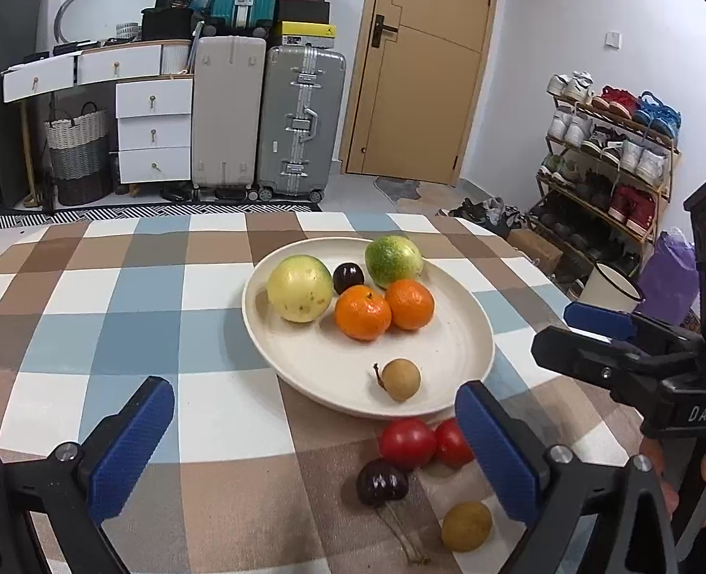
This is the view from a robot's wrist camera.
Tell me the distance from the camera to the spot at column 303, row 235.

The spot at column 303, row 235 has a depth from the camera of 1.4 ft.

Tell me the distance from the camera to the woven basket at column 79, row 155.

The woven basket at column 79, row 155 has a depth from the camera of 4.0 ft.

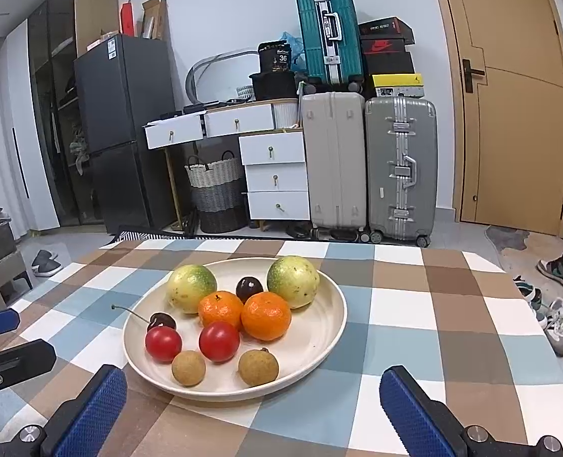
Tell me the distance from the camera to the checked tablecloth at column 415, row 338.

The checked tablecloth at column 415, row 338 has a depth from the camera of 0.8 ft.

Tell me the distance from the camera to the cream plate at column 327, row 323.

The cream plate at column 327, row 323 has a depth from the camera of 0.9 ft.

